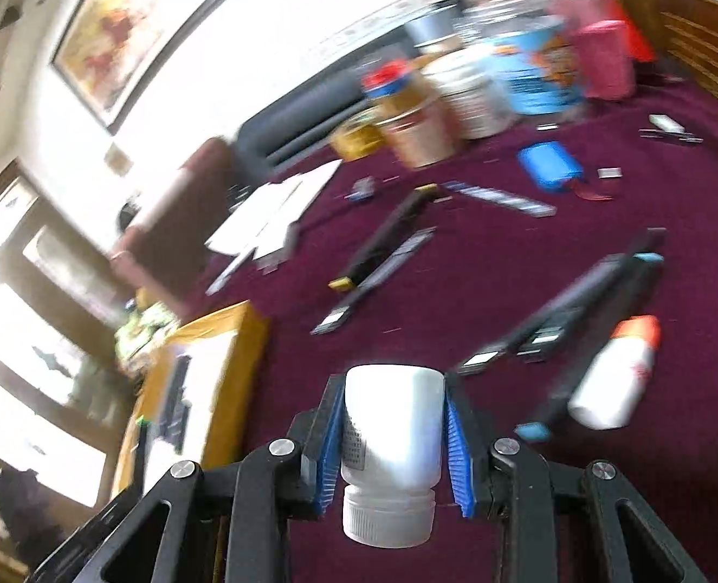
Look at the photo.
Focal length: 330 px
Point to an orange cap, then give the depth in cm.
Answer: (640, 329), 13.6 cm
